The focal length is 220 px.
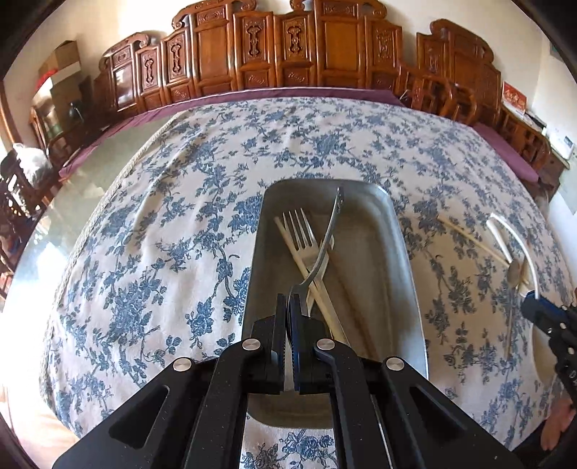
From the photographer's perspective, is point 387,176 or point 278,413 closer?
point 278,413

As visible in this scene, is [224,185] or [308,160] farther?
[308,160]

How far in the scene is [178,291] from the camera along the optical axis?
0.674ft

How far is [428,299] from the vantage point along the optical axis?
0.186 m

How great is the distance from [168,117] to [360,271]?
2.288 ft

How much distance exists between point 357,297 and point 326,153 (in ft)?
0.790

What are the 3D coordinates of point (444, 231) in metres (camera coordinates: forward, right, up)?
(0.235, 0.203, 0.019)

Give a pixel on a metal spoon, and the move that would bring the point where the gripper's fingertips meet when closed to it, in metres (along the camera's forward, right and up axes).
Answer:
(326, 238), offset (0.093, 0.040, 0.042)

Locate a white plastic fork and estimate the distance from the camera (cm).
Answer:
(298, 231), 21.7 cm

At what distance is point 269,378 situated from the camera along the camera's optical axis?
65mm

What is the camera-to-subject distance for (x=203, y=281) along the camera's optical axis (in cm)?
21.1

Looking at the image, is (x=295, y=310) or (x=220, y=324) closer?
(x=295, y=310)

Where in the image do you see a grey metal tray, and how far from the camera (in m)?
[401, 253], 0.165 m

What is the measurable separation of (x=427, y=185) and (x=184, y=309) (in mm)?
366

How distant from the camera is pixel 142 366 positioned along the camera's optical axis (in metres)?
0.156

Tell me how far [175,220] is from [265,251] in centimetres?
14.8

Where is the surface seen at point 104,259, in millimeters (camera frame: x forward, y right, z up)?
(232, -258, -20)

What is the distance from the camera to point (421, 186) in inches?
11.24

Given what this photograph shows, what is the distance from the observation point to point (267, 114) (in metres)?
0.450

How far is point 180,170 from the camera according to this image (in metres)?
0.330
